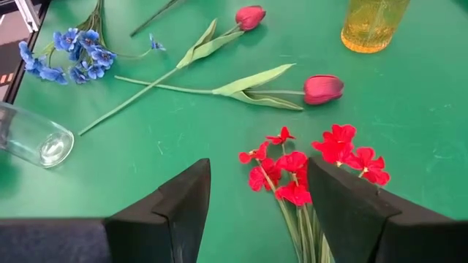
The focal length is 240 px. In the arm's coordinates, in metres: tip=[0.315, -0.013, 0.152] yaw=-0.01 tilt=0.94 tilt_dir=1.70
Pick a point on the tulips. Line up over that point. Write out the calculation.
Tulips: pixel (322, 90)
Where the gripper would land: (270, 230)
Gap right in the image ≈ 0.072 m
Gap up in the image ≈ 0.142 m
Image right, in the arm's axes = (cos(yaw), sin(yaw)) = (cos(-0.01), sin(-0.01)) = (1.000, -0.010)
Image up, in the arm's axes = (-sin(yaw), cos(yaw)) = (0.010, 1.000)
Move = gap right * image right + gap up * image up = 0.072 * (1.000, -0.010) + 0.142 * (0.010, 1.000) = (0.073, 0.141) m
Goal = tip + move = (0.315, -0.013) + (0.073, 0.141) = (0.388, 0.128) m
Distance to move = sqrt(0.073^2 + 0.141^2) = 0.159 m
Lined up before moving (within 0.02 m)? 0.159 >= 0.02, so no
